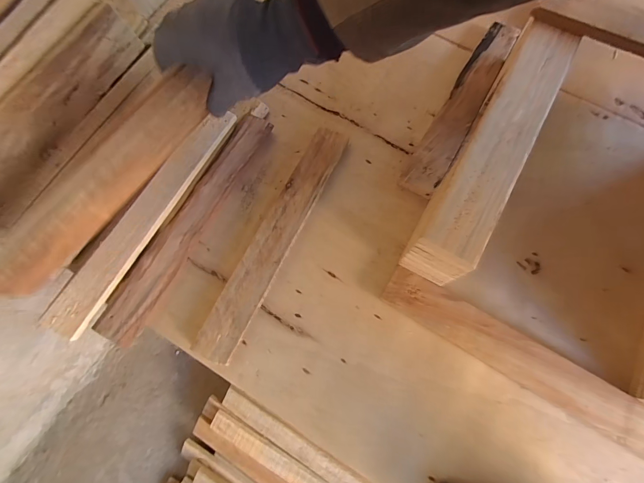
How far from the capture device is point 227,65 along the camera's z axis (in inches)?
11.77

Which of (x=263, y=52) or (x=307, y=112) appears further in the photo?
(x=307, y=112)

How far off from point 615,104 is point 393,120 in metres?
0.347

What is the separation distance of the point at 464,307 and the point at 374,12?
1.050 ft

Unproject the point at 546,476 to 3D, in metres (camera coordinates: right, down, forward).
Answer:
(0.241, 0.252, 0.340)

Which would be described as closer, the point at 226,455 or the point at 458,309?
the point at 458,309

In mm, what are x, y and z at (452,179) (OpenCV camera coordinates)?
(134, -64, 327)

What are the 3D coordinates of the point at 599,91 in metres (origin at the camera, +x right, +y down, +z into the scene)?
(0.437, -0.236, 0.499)

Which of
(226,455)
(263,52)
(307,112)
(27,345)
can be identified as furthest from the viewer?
(226,455)

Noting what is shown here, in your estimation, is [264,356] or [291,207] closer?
[264,356]

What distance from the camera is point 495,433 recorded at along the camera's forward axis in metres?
0.355

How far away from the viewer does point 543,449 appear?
1.141 ft

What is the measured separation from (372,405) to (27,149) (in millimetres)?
479

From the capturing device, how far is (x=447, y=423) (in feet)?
1.169

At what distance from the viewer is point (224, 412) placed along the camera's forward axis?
0.811 meters

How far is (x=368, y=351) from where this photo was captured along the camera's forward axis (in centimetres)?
38.0

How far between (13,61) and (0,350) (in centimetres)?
63.6

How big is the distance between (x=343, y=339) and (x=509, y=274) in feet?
0.759

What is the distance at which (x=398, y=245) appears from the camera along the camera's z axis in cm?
42.4

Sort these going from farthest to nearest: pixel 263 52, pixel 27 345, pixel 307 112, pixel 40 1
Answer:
pixel 27 345 > pixel 307 112 > pixel 40 1 > pixel 263 52

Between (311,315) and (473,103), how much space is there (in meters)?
0.391

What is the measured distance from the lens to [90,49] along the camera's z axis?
377 millimetres

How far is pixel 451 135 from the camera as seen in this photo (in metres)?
0.459
